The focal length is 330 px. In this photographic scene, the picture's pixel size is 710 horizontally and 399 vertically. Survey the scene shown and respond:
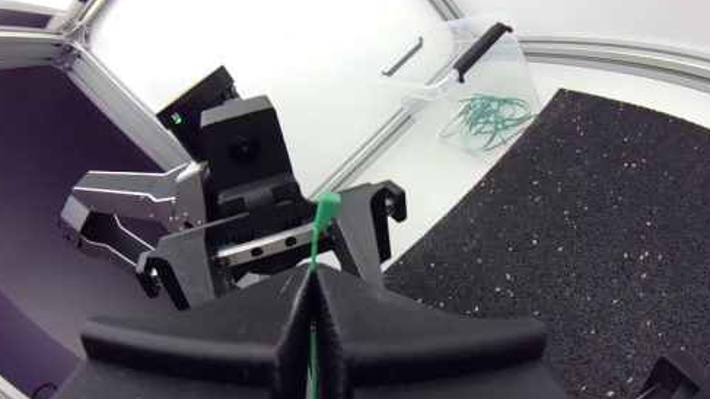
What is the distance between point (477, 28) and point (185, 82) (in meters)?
0.622

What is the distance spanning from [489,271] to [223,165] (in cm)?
31.6

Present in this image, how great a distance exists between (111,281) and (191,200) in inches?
56.63

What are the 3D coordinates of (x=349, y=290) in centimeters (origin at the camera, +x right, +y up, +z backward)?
(-0.1, -2.1, -7.4)

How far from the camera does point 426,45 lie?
62.8 centimetres

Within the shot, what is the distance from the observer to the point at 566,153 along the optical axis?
37.9cm

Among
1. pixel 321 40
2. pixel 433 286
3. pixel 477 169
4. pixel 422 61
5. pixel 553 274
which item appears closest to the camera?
pixel 553 274

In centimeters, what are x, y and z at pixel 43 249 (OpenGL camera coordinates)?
(-132.2, -24.5, -93.9)

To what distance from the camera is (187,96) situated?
0.196m

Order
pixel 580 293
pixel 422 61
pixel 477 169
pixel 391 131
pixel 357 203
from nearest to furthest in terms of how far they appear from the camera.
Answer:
pixel 357 203 < pixel 580 293 < pixel 477 169 < pixel 422 61 < pixel 391 131

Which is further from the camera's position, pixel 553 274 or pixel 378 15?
pixel 378 15

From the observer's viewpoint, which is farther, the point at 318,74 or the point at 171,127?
the point at 318,74

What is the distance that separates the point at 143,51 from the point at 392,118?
2.064ft

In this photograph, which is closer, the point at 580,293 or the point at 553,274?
the point at 580,293

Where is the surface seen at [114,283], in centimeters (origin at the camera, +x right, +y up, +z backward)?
(-110.5, -41.4, -121.7)

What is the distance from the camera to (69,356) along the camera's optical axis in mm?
833

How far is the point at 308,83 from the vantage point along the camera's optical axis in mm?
731

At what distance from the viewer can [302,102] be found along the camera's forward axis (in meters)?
0.744

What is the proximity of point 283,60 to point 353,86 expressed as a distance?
177mm

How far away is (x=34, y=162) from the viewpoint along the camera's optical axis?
103.5cm

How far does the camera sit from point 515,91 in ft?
1.571

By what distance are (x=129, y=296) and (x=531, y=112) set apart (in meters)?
1.664

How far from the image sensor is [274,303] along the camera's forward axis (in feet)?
0.207
